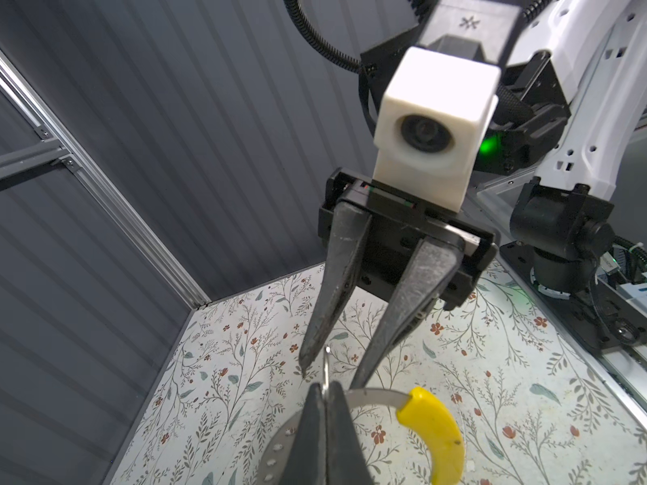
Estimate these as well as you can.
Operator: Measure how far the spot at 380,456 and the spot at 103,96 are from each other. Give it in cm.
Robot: 75.1 centimeters
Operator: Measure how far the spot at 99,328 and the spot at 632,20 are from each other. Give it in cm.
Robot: 87.5 centimeters
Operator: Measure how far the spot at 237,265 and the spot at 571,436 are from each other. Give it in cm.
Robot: 69.9 centimeters
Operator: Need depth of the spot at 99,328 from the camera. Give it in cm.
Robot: 54.7 centimeters
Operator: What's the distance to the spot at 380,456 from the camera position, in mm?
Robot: 321 millimeters
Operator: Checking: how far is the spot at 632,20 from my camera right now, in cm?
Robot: 25.8 centimeters
